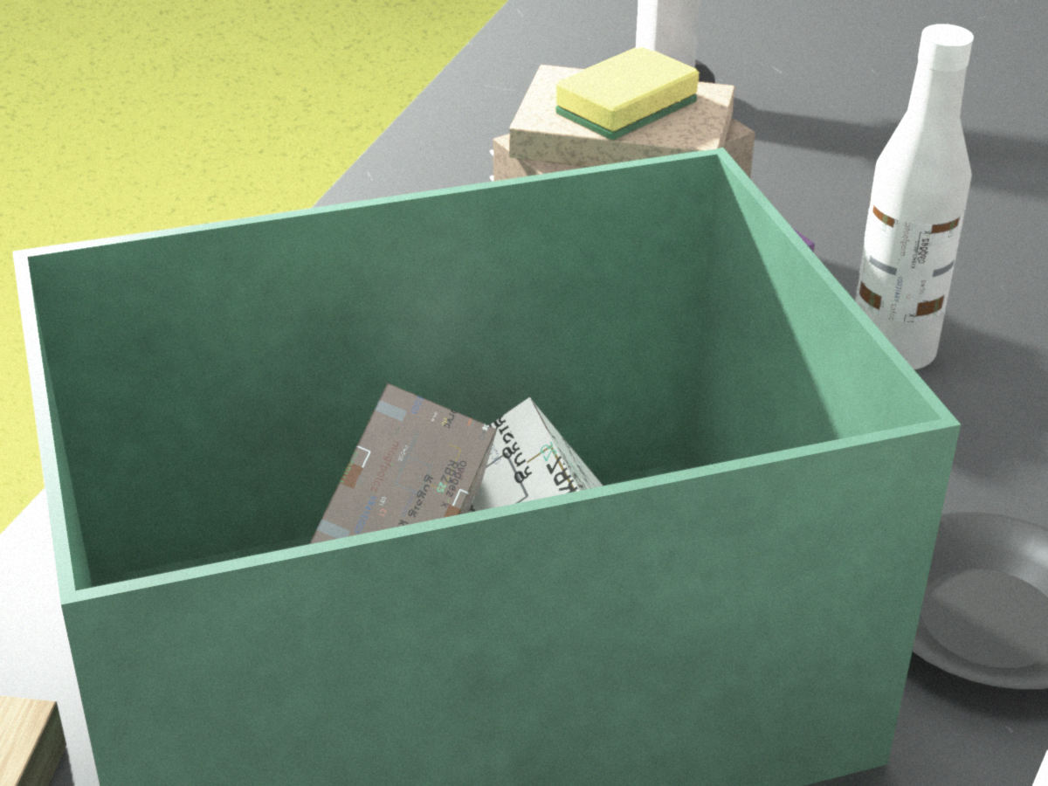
lens-to-plate at 988,601 distance (m): 0.936
distance camera to the bottle at 920,204 (m): 1.044
the surface at 950,237 camera distance (m): 1.065
the sponge at 626,93 distance from lens (m): 1.100
depth to the surface at 896,65 (m): 1.500
estimated depth of the surface at 881,603 (m): 0.768
real distance the bottle at 920,204 to the sponge at 626,93 (m): 0.207
